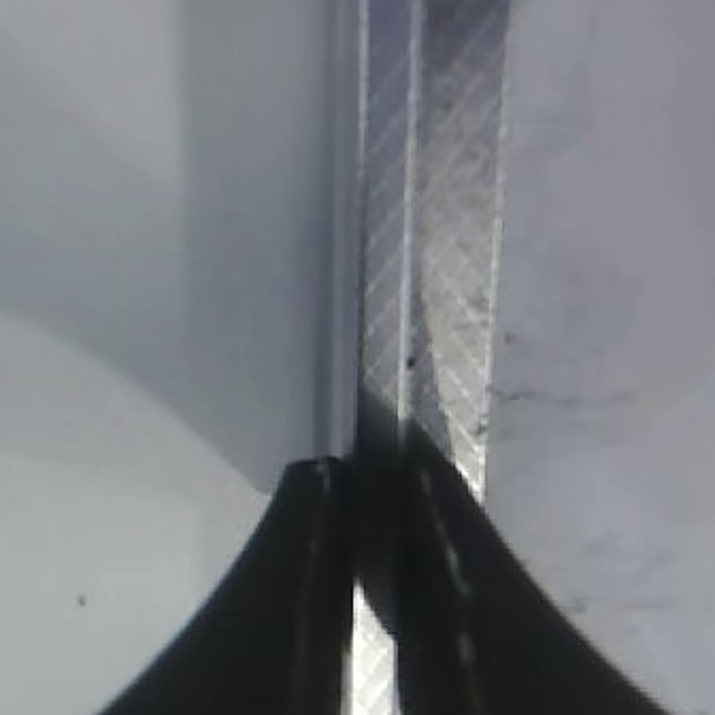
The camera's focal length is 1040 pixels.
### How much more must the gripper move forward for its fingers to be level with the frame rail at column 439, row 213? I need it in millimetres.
around 17 mm

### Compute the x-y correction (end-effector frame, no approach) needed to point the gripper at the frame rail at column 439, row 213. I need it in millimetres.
7 mm to the right, then 38 mm up

